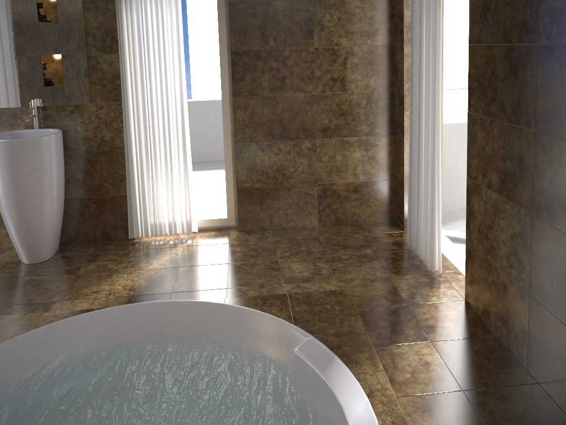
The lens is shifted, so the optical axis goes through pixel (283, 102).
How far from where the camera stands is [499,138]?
2.25 m

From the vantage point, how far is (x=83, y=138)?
11.7ft

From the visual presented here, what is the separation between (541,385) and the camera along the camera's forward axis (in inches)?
78.8

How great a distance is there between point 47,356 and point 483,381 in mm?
1919

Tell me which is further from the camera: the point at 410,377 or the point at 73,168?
the point at 73,168

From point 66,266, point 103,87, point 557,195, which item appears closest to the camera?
point 557,195

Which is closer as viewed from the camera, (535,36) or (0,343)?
(535,36)

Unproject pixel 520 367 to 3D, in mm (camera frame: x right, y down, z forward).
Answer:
(1060, 1178, 2129)

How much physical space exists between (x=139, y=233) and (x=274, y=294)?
1.33m

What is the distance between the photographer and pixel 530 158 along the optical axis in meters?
2.01

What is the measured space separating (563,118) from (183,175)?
2.61 meters

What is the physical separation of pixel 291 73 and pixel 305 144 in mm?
565

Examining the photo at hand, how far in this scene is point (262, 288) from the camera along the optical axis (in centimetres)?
289

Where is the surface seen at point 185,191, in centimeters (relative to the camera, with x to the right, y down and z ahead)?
(-74, 67, 363)

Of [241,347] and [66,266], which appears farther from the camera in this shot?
[66,266]

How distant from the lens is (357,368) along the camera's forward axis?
1.97 m

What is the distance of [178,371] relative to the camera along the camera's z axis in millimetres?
2051

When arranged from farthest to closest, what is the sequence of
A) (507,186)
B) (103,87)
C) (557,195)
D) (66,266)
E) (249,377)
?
(103,87) > (66,266) > (507,186) > (249,377) > (557,195)

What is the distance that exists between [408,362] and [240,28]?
2404mm

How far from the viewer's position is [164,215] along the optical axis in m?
3.66

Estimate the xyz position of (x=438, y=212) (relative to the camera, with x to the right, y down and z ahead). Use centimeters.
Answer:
(95, 67, 292)

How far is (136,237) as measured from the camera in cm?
363

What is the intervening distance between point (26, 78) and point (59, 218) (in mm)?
1039
